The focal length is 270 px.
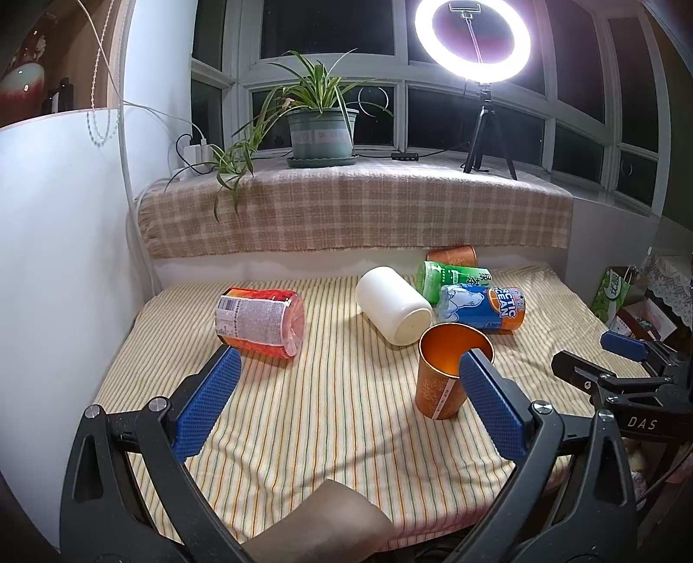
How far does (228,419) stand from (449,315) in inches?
12.00

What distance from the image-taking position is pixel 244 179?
1.283 ft

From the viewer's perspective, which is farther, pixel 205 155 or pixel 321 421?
pixel 205 155

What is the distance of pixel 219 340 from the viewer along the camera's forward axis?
1.115 ft

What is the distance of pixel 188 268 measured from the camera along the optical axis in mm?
461

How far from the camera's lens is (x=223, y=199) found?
0.400 m

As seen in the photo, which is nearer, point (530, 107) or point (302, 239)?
point (302, 239)

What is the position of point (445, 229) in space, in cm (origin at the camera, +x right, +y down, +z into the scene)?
(18.2, -8.7, 46.3)

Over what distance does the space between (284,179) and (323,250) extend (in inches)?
5.65

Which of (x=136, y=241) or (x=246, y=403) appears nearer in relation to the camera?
(x=246, y=403)

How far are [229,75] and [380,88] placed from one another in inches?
25.75

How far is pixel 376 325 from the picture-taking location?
1.122ft

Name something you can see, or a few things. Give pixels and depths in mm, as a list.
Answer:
- orange cup (445, 380): 201 mm
- toppled white jar (392, 303): 331 mm
- striped cloth (302, 433): 230 mm

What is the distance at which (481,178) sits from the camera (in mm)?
435

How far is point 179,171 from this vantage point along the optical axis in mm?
508

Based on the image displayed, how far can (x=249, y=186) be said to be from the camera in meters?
0.395

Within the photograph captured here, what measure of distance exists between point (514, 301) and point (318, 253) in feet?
1.089

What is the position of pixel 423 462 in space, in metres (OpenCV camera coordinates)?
(0.073, 0.177, 0.202)
